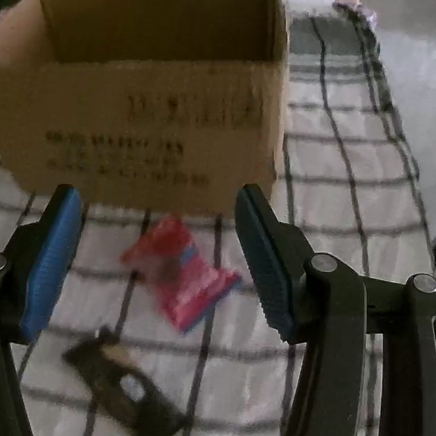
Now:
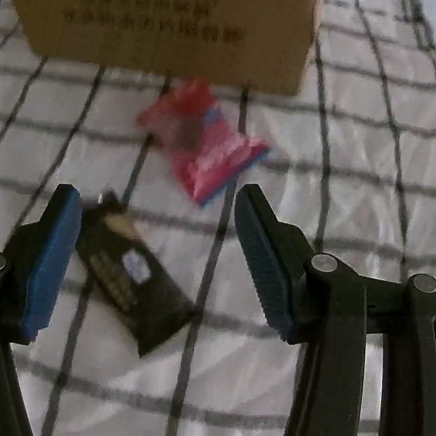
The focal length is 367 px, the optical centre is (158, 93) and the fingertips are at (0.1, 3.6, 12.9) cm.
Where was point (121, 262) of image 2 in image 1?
[119, 385]
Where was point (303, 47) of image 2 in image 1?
[267, 181]
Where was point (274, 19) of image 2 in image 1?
[237, 166]
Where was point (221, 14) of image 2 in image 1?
[188, 165]
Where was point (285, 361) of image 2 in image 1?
out of view
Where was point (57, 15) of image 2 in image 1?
[38, 163]
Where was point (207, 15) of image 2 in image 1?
[174, 166]
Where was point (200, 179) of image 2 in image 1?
[181, 311]
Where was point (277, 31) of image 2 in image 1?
[240, 174]
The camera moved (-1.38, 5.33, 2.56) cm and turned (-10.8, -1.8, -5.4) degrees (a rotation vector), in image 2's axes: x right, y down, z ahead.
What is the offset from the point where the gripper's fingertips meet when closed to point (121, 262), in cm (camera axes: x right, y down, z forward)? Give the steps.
In image 1: (119, 385)
Lens distortion: too large to triangulate
Estimated depth ≈ 18.1 cm
Right of the camera ≈ -2.0 cm
Down from the camera ≈ 9.0 cm
Offset = (right, down, depth) - fingertips = (-2.0, 9.0, 18.1) - (0.1, 3.6, 12.9) = (-2.1, 5.4, 5.2) cm
Is that point where the fingertips would close? no
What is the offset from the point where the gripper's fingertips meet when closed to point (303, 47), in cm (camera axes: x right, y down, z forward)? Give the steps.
In image 1: (267, 181)
Lens distortion: too large to triangulate
Estimated depth ≈ 22.0 cm
Right of the camera ≈ 9.3 cm
Down from the camera ≈ -3.0 cm
Offset = (right, down, depth) - fingertips = (9.3, -3.0, 22.0) - (0.1, 3.6, 12.9) = (9.2, -6.6, 9.1) cm
Is that point where the fingertips would close? no
